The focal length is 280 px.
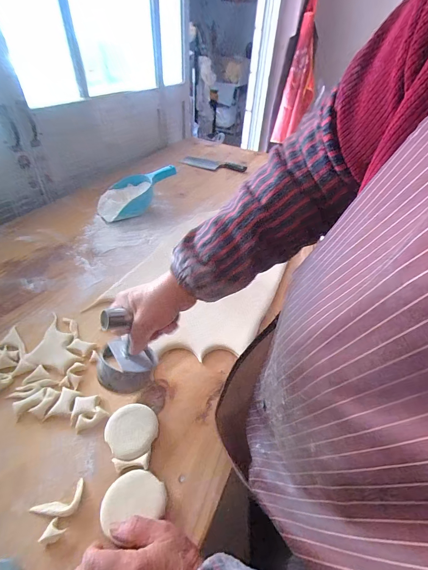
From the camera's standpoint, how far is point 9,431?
40.0 cm

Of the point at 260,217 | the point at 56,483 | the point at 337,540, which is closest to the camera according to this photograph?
the point at 337,540

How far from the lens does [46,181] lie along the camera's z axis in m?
0.95

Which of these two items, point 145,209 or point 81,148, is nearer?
point 145,209

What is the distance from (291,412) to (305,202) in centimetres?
20.9

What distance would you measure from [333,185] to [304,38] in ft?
8.26

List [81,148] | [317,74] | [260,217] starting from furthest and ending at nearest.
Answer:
[317,74] > [81,148] > [260,217]

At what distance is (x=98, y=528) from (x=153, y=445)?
0.339ft

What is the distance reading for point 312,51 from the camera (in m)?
2.08

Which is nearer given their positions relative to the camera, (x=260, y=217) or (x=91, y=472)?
(x=260, y=217)

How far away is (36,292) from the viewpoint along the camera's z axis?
60.4 centimetres

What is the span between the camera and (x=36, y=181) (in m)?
0.92

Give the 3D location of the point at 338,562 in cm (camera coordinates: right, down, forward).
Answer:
(6.7, 15.0, 15.1)

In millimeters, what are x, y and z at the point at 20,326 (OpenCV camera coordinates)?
(-371, 80, 537)

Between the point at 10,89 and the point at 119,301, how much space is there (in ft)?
2.54

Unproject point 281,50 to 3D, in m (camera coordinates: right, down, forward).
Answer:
(0.510, -1.765, 2.111)

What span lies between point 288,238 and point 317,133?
107 mm

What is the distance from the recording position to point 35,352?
48.3 cm

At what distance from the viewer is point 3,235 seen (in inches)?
30.00

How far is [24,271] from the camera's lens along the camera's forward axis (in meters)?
0.64

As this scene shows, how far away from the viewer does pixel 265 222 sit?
31.1 cm

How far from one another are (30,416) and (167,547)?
0.27m

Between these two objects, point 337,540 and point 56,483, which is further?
point 56,483
